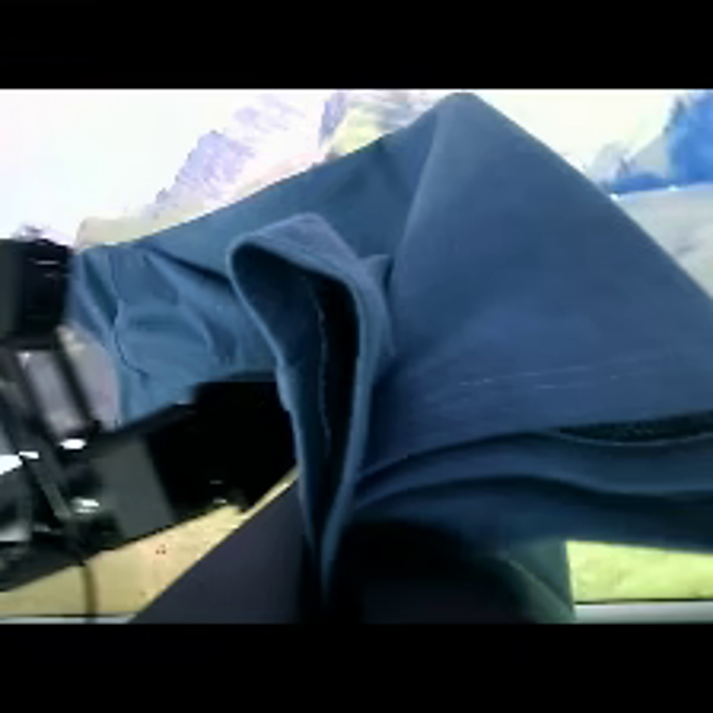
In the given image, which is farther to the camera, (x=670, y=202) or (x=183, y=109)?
(x=183, y=109)

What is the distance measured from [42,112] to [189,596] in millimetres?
579

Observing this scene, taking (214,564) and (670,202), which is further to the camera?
(670,202)

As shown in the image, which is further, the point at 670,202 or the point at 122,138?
the point at 122,138

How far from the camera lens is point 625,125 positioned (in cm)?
37.4

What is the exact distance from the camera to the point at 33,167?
61.1 centimetres

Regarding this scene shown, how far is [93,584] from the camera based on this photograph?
74.2cm

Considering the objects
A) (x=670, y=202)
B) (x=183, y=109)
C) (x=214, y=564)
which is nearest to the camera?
(x=214, y=564)

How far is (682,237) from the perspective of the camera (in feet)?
1.224

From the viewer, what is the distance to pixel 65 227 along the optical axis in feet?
2.012

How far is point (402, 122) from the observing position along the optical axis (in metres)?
0.431

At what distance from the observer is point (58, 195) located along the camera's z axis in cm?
60.6

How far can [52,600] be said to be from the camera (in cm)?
78.9

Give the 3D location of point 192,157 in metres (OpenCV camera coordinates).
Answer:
(-0.084, -0.171, 0.522)

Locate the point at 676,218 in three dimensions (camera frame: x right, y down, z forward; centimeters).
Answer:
(18.6, -9.1, 37.2)

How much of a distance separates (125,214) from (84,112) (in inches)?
3.24

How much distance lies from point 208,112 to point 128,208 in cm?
10.8

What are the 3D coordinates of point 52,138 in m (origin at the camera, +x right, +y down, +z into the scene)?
(-0.207, -0.208, 0.590)

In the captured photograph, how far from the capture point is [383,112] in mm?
437

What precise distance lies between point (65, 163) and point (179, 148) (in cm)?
12.3

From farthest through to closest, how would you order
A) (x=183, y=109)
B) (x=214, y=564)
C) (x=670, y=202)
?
(x=183, y=109), (x=670, y=202), (x=214, y=564)

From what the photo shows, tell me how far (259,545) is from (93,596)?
68.5cm

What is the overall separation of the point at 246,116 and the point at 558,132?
0.677ft
